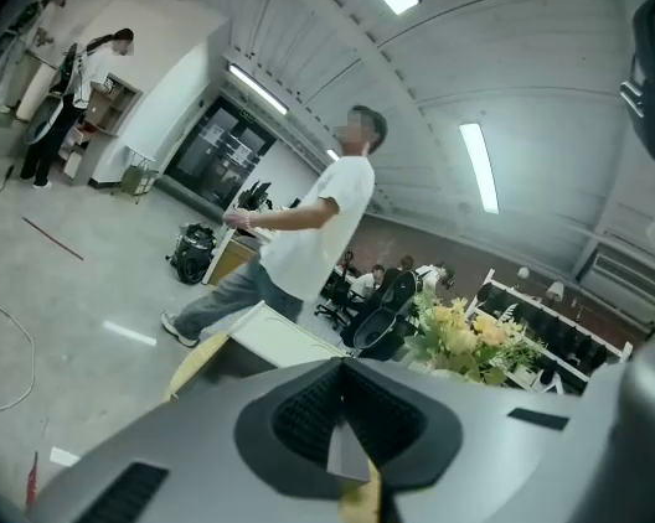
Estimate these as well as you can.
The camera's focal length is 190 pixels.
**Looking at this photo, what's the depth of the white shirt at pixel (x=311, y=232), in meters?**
Close to 0.736 meters.

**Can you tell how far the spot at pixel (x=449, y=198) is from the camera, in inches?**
Maybe 99.3 inches.

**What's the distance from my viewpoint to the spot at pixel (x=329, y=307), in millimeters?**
Roughly 3508 millimeters.

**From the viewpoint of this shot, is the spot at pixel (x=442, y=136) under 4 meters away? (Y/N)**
Y

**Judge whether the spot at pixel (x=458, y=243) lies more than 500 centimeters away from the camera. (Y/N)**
N

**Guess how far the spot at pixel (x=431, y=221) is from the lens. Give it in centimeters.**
I'd say 358.2 centimeters.

